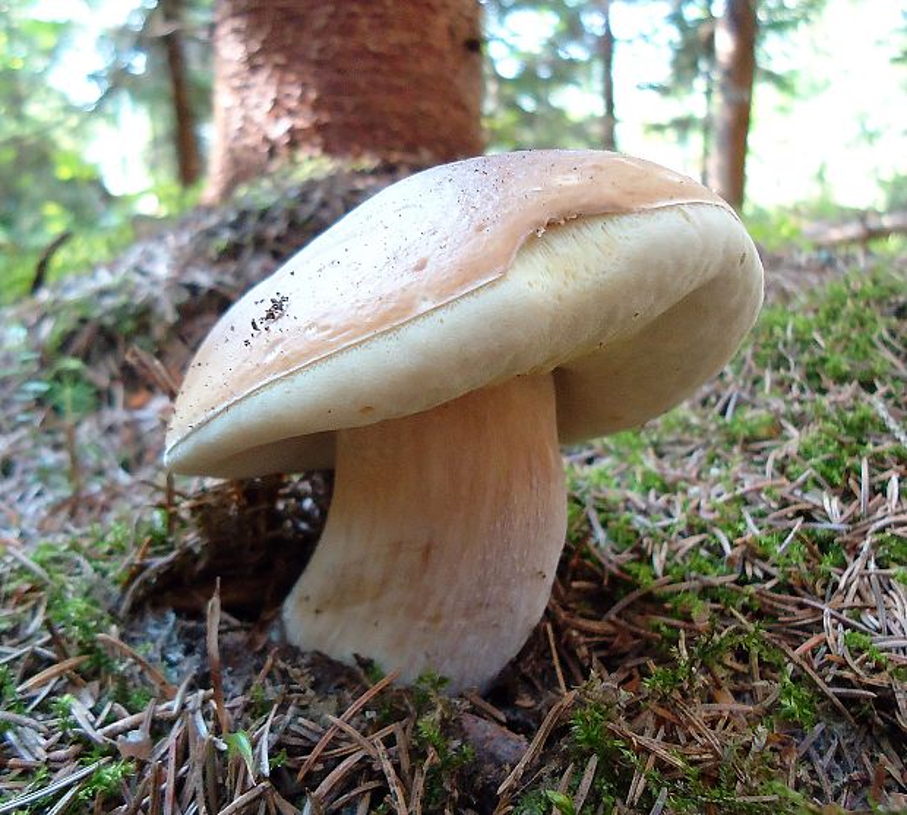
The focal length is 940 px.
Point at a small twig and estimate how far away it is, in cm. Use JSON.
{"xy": [217, 657], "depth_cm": 18.2}
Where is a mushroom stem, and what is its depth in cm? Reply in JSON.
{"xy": [439, 539], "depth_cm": 19.9}
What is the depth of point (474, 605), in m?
0.199
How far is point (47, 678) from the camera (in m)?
0.200
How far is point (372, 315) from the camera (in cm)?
15.4
